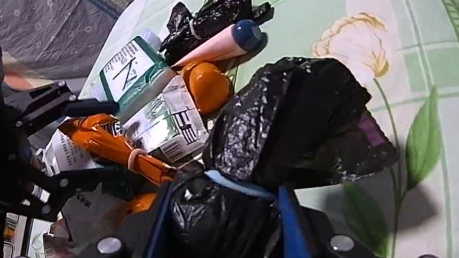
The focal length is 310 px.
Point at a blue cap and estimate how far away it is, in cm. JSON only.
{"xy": [247, 34], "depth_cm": 29.8}
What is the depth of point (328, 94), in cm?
13.0
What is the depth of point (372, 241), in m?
0.141
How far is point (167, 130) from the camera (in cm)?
28.4
